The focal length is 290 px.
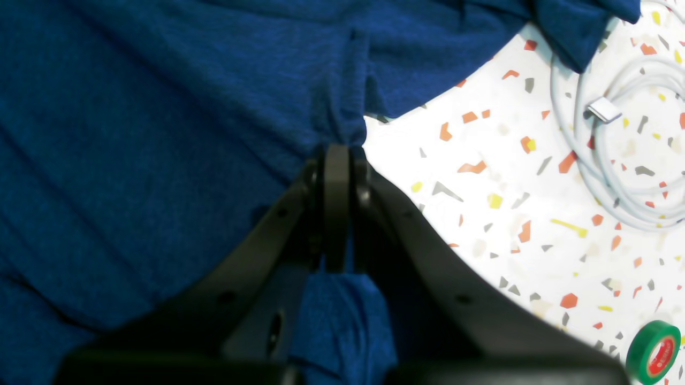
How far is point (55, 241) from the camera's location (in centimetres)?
17.3

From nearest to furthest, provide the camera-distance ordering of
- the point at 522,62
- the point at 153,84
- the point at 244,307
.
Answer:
the point at 244,307 → the point at 153,84 → the point at 522,62

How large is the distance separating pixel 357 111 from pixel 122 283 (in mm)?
176

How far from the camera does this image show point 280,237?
0.243ft

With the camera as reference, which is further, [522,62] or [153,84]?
[522,62]

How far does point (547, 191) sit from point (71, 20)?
30.8 cm

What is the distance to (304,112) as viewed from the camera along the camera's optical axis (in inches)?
6.48

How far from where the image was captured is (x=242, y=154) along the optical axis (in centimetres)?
16.7

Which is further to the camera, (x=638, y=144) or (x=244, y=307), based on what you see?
(x=638, y=144)

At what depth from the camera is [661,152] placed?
214 millimetres

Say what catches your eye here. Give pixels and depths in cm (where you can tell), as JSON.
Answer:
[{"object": "green tape roll", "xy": [653, 350], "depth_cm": 22.1}, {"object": "white cable", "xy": [605, 161]}]

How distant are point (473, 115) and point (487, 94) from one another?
17mm

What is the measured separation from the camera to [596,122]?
0.206 meters

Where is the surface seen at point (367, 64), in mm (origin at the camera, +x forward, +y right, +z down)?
(168, 14, -74)

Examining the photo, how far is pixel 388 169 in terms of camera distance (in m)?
0.198

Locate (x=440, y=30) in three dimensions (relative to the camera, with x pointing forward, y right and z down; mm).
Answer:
(183, 61, -102)

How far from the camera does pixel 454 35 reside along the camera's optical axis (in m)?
0.185

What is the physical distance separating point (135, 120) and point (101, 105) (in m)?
0.019
